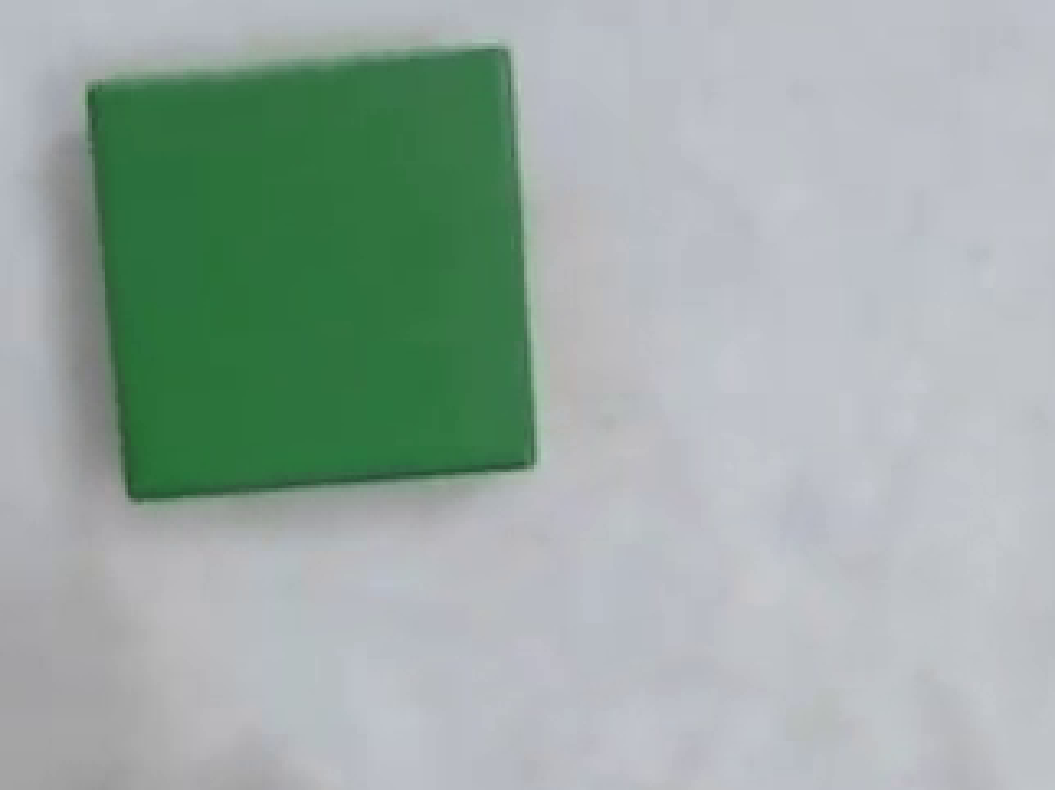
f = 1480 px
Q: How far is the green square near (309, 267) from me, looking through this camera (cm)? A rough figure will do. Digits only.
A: 12
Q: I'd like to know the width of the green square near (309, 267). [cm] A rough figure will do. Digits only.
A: 3
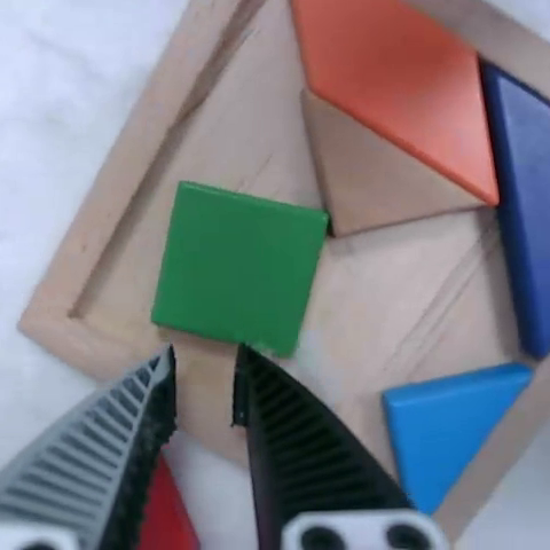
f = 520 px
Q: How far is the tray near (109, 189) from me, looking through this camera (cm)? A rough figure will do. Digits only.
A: 13
